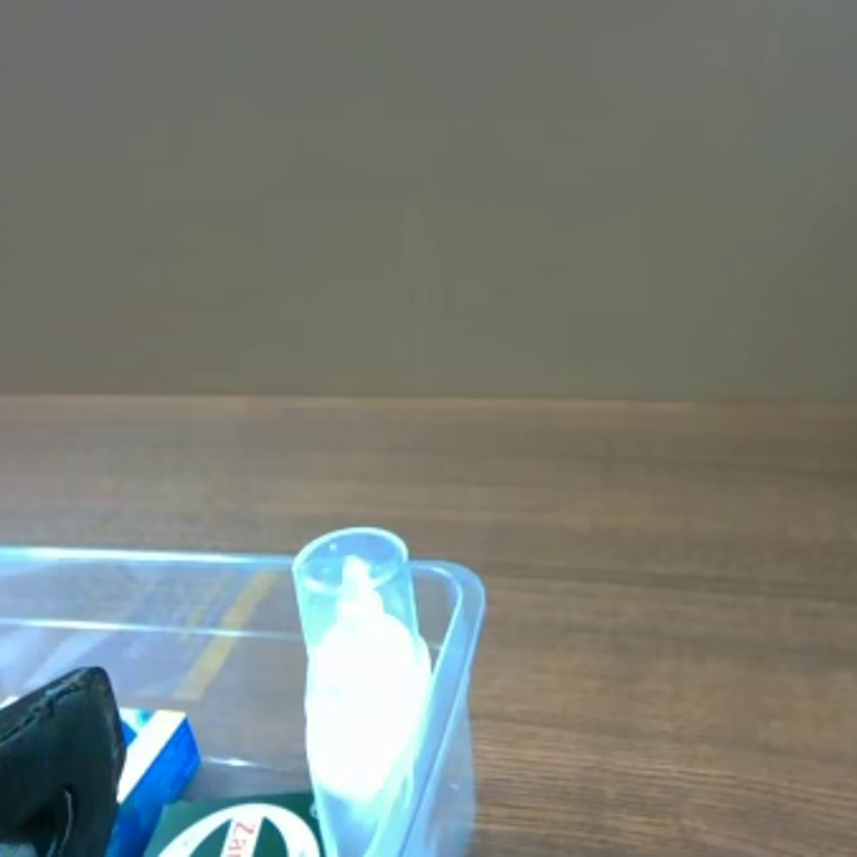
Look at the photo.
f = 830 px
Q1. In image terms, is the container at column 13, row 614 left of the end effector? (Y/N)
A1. Y.

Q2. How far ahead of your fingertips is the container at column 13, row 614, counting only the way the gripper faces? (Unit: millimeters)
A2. 182 millimeters.

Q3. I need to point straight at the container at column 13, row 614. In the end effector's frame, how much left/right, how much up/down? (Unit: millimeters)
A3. 205 millimeters left / 133 millimeters down.

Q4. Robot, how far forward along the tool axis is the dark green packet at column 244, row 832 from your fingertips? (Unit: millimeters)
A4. 112 millimeters.

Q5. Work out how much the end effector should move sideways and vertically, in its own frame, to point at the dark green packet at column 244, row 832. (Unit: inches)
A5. 3.8 inches left / 6.5 inches down.

